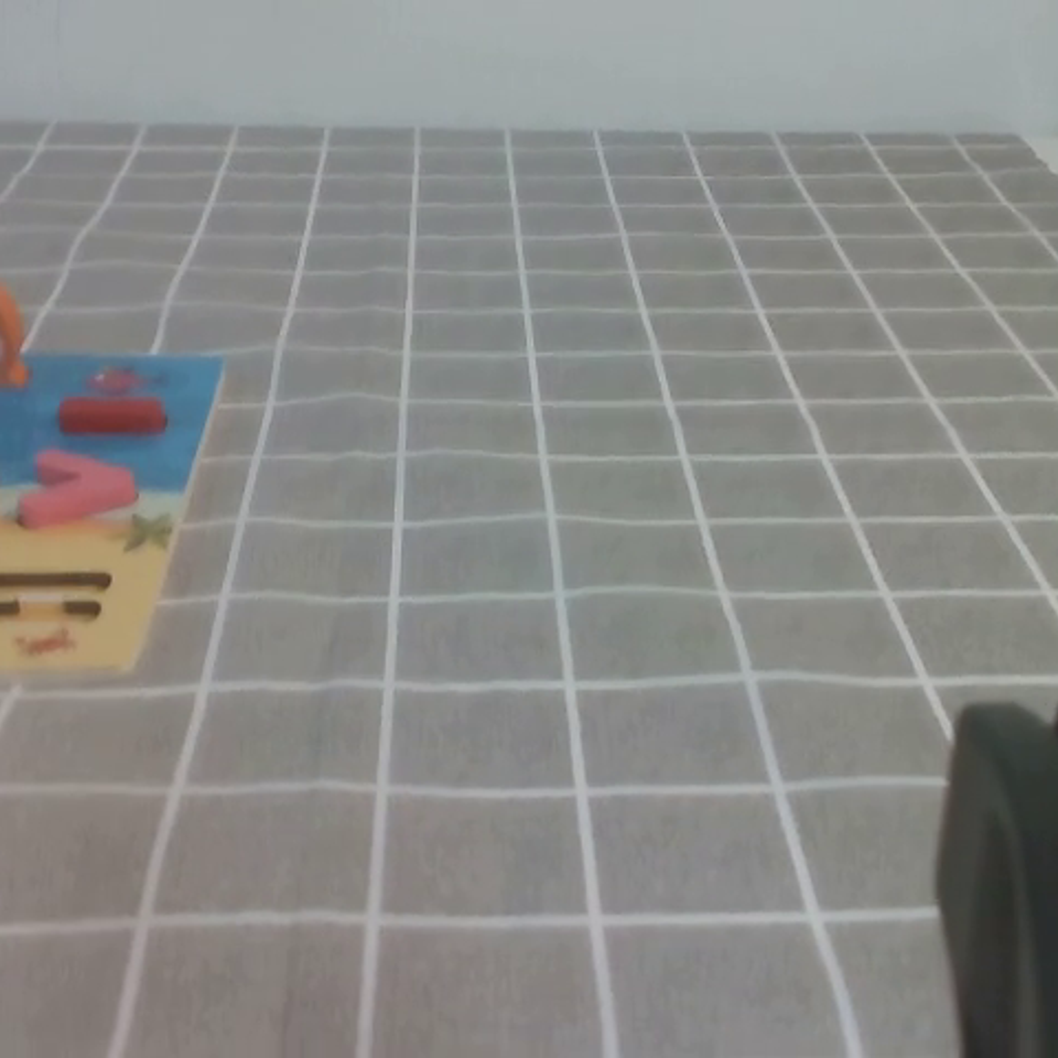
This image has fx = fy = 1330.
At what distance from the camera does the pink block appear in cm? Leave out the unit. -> 40.8
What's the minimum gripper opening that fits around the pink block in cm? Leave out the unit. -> 2.9
